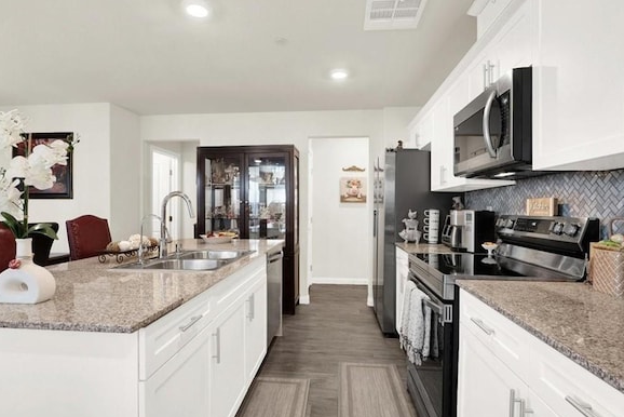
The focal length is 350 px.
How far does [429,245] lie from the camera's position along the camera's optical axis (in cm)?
294

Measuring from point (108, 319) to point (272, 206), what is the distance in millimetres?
3443

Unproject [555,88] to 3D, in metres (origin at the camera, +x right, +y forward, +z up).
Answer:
(0.92, 1.33, 0.45)

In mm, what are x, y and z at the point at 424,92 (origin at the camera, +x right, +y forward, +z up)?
(1228, 3813, 1267)

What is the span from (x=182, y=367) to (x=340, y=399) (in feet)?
4.39

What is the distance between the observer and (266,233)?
4.33 m

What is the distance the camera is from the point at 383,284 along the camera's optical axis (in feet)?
11.1

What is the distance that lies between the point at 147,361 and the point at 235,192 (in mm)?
3559

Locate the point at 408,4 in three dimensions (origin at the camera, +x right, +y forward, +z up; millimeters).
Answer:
(604, 2194, 1276)

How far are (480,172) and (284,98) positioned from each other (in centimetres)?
270

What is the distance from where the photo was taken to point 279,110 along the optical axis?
180 inches

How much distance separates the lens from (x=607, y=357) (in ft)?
2.40

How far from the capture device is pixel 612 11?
105 cm

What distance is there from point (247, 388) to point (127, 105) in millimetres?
3819

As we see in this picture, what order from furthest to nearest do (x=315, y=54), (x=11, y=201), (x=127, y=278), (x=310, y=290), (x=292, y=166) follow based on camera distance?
(x=310, y=290)
(x=292, y=166)
(x=315, y=54)
(x=127, y=278)
(x=11, y=201)

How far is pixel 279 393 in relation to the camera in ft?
7.34

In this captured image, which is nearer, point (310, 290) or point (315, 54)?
point (315, 54)

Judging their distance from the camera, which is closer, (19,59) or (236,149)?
(19,59)

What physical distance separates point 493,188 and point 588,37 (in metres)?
1.63

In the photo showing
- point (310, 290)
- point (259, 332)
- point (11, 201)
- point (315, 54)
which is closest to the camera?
point (11, 201)

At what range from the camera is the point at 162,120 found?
480 cm

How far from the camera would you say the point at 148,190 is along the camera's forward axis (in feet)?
16.3

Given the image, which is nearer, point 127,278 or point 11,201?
point 11,201
